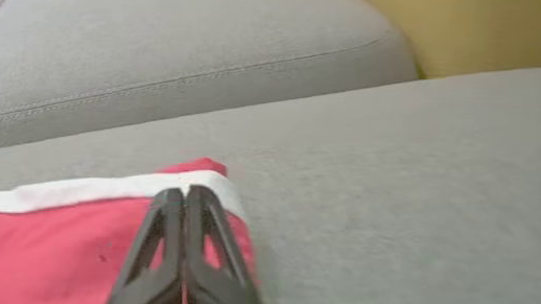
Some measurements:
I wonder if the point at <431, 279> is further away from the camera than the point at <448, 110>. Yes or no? no
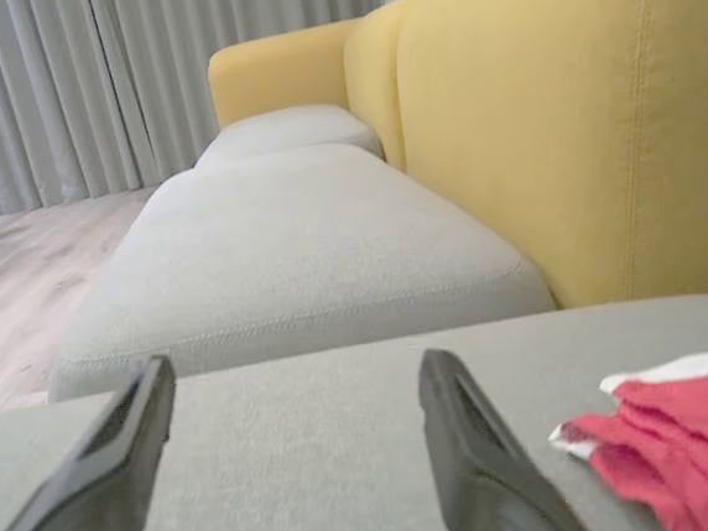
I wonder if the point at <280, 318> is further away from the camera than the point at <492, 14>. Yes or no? no
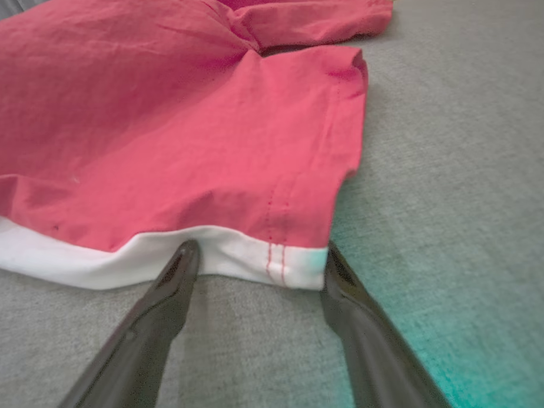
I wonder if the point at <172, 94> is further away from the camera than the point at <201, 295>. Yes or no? yes
